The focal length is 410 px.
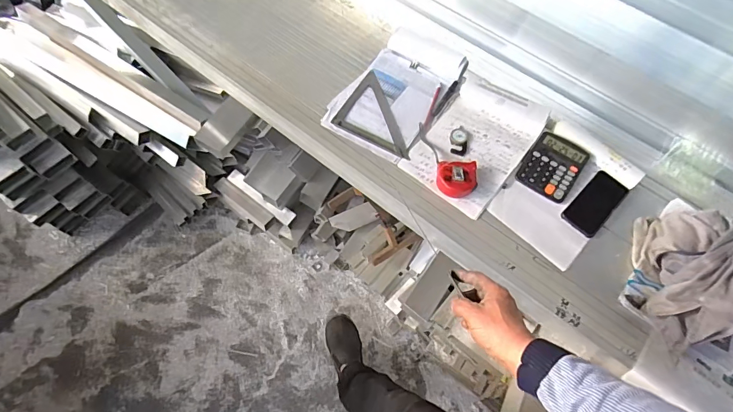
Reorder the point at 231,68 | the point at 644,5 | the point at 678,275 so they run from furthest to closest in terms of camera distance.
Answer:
the point at 644,5 → the point at 231,68 → the point at 678,275

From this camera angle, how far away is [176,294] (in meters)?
1.398

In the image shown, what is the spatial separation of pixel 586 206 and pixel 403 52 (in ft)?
2.021

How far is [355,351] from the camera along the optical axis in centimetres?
122.2

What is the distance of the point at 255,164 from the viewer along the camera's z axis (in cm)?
144.4

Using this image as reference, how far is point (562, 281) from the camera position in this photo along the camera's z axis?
83.6 centimetres

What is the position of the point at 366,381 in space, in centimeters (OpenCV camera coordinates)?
(0.1, 48.0, 111.0)

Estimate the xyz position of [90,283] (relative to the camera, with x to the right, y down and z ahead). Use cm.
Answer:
(-94.1, 26.3, 138.4)

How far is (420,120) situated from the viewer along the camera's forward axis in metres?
1.012

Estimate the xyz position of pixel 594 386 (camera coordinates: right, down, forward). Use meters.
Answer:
(0.236, 0.186, 0.419)

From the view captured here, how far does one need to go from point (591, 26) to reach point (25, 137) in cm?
200.8

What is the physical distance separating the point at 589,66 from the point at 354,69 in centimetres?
66.5

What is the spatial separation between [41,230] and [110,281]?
1.185ft

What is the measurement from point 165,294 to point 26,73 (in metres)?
0.907

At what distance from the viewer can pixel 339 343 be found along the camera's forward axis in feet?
3.975

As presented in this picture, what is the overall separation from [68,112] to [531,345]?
1.521m

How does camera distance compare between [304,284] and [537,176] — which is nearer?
[537,176]

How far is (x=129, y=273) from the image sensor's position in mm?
1412

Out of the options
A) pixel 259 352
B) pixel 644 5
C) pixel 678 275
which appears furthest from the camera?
pixel 644 5

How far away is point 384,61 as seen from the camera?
1097 millimetres

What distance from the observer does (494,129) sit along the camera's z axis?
1022mm

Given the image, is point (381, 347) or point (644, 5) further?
point (644, 5)

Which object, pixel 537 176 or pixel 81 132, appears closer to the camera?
pixel 537 176
